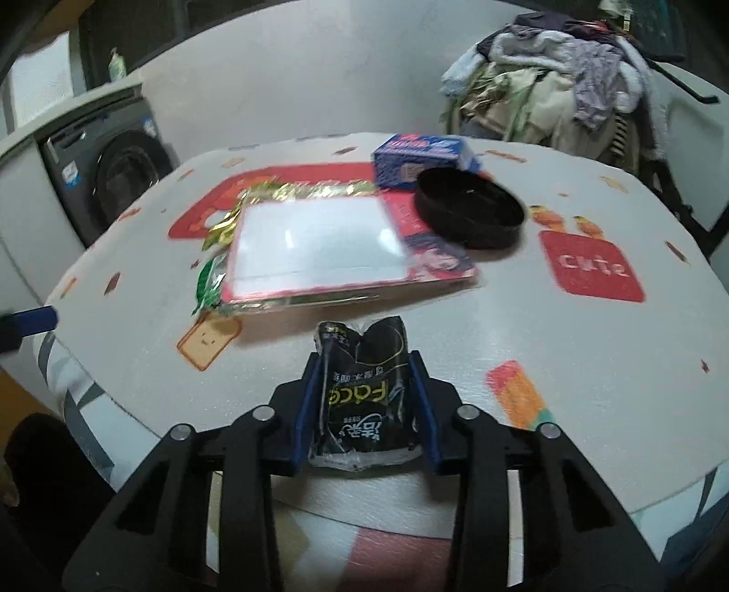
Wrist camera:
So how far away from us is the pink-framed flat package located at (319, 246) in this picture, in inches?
6.6 inches.
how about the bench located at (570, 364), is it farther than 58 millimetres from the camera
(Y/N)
Y.
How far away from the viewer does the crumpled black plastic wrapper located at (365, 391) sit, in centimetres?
10.4 centimetres.
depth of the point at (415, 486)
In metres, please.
0.094 metres.
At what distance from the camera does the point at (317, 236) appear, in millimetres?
173 millimetres.
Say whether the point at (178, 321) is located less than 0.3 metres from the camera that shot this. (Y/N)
Y.
